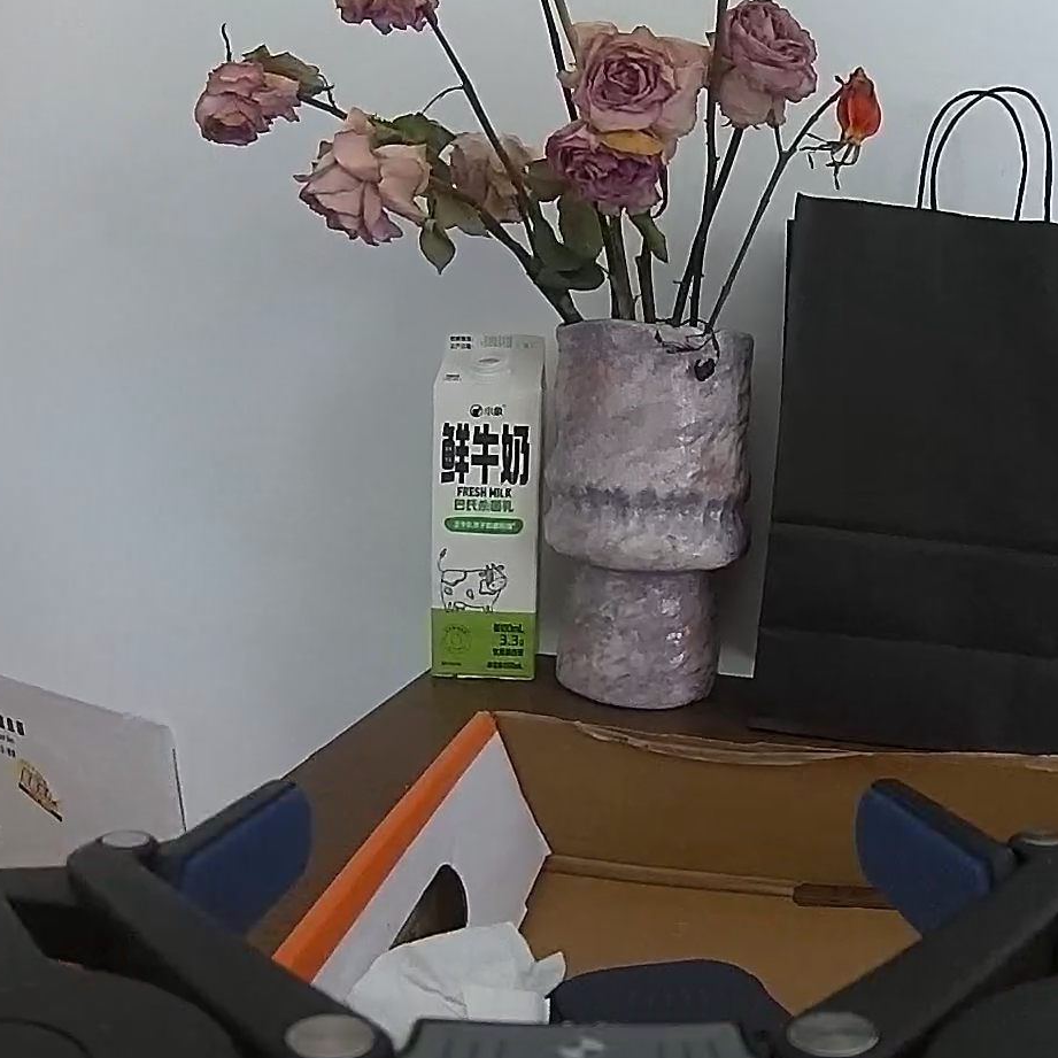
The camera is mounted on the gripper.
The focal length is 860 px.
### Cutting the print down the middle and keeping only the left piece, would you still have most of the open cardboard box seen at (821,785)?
No

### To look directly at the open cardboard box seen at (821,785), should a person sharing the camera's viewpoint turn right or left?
Right

